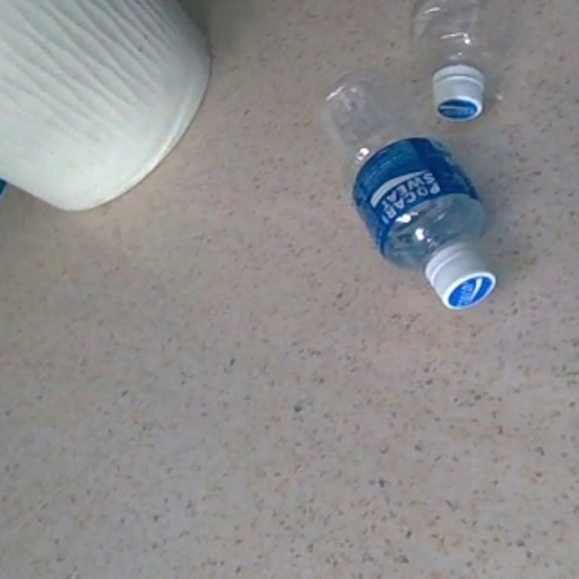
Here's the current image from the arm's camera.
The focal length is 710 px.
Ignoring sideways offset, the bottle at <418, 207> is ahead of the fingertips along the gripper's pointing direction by 0.26 m.
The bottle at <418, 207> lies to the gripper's right.
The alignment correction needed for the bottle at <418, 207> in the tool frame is 0.05 m right and 0.09 m down.
